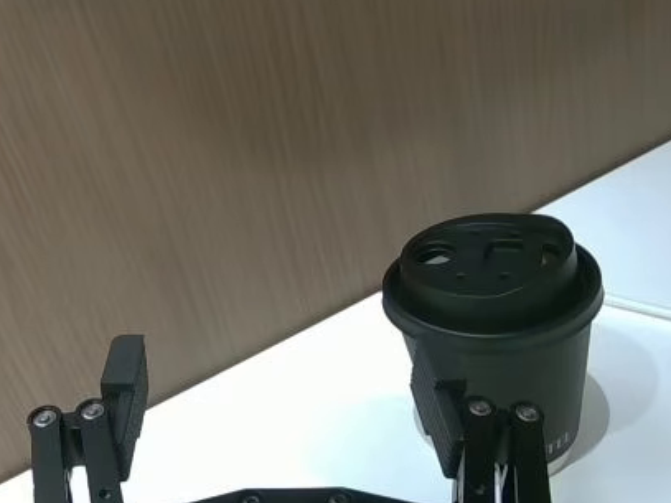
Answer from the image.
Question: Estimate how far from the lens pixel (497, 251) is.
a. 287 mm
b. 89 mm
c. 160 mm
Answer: a

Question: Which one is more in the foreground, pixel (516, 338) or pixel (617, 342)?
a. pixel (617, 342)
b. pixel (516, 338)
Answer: b

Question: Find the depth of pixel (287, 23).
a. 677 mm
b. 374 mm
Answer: b

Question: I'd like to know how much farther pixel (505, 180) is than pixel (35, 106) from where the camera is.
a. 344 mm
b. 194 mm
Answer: b

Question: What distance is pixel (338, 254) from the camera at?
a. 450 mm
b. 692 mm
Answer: a

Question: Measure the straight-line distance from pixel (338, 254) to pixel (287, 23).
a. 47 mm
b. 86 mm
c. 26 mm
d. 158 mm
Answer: d

